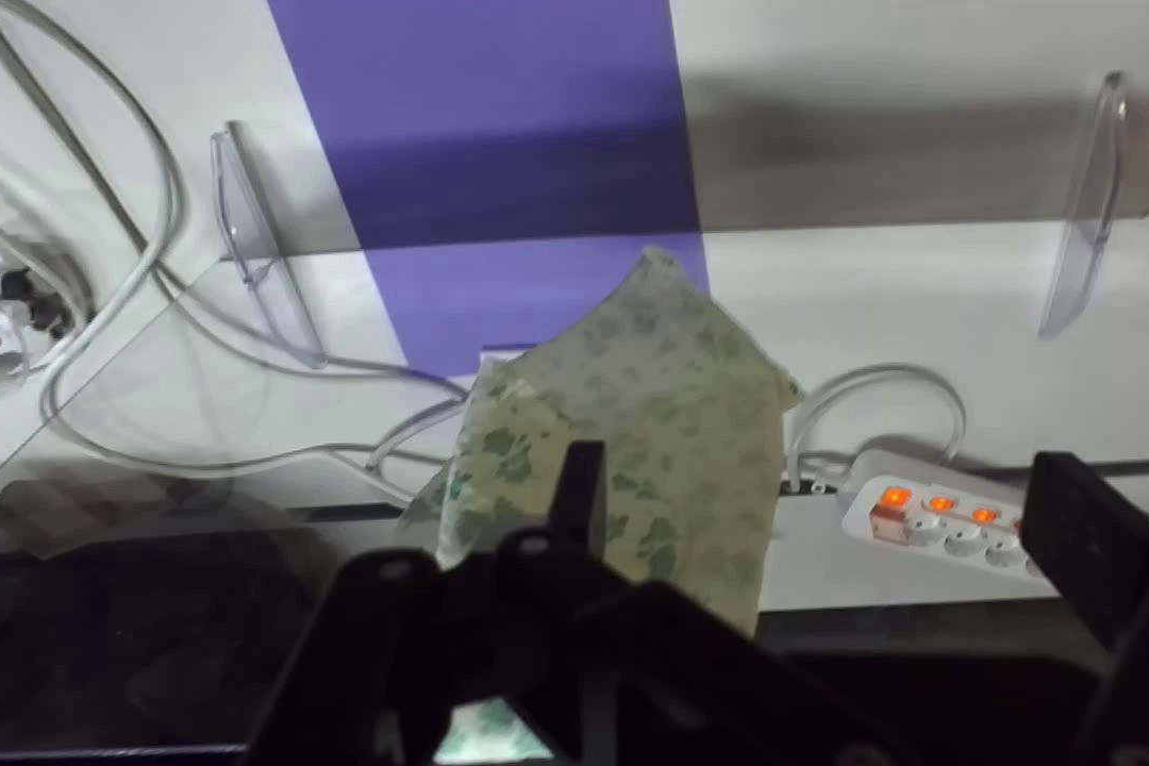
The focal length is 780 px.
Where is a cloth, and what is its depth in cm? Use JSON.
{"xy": [670, 414], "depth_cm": 38.1}
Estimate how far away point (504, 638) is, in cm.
11.4
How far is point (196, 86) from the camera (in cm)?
54.1
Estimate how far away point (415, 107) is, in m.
0.547
